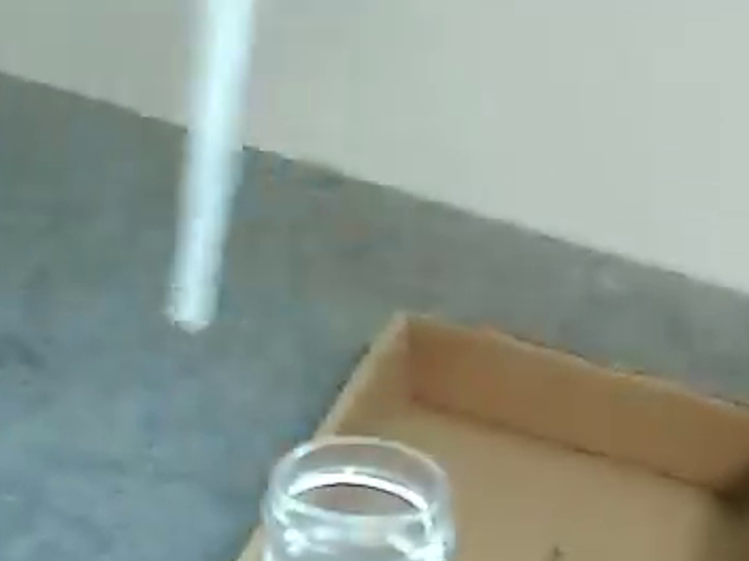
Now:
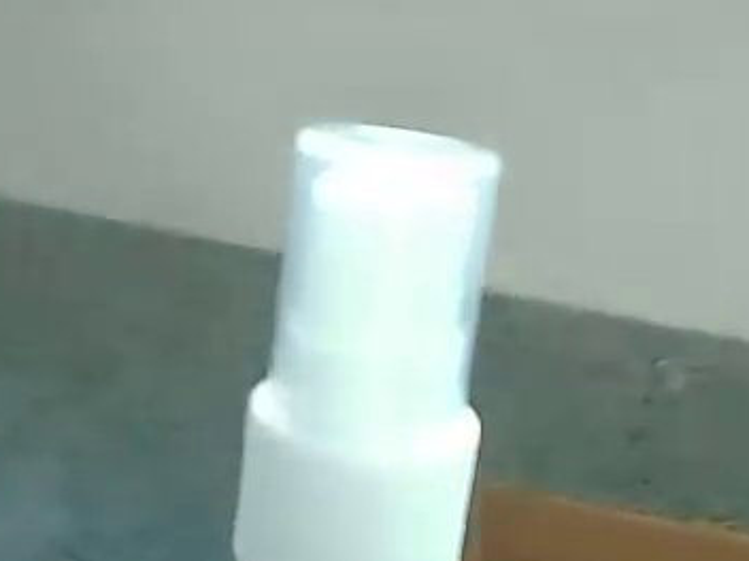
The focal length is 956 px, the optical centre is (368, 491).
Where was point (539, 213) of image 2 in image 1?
[498, 127]
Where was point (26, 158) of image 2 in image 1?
[18, 27]
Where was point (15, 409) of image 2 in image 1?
out of view
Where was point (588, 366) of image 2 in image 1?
[526, 269]
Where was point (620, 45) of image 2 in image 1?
out of view
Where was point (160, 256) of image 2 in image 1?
[136, 133]
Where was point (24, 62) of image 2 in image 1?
out of view
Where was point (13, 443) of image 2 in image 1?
out of view
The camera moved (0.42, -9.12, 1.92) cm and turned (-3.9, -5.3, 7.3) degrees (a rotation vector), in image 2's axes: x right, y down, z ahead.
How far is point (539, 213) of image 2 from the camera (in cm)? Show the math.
Match in image 1: (498, 127)
Lens distortion: small
Corrected for the turn = (498, 127) rotated by (3.9, 5.3, -7.3) degrees = (540, 24)
Shift in y = 24 - 213 = -189 px
Pixels from centre = 24 - 491 = -467 px
Depth = (focal length * move down - pixels from centre * move ahead) / shift = (956 * (-9.12) - (-467) * 1.92) / (-189) = (-8718.72 - (-896.64)) / (-189) = -7822.08 / (-189) = 41.4 cm
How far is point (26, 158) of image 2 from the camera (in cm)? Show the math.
Match in image 1: (18, 27)
Lens distortion: small
Corrected for the turn = (18, 27) rotated by (3.9, 5.3, -7.3) degrees = (45, 4)
Shift in y = 4 - 158 = -154 px
Pixels from centre = 4 - 491 = -487 px
Depth = (focal length * move down - pixels from centre * move ahead) / shift = (956 * (-9.12) - (-487) * 1.92) / (-154) = (-8718.72 - (-935.04)) / (-154) = -7783.68 / (-154) = 50.5 cm
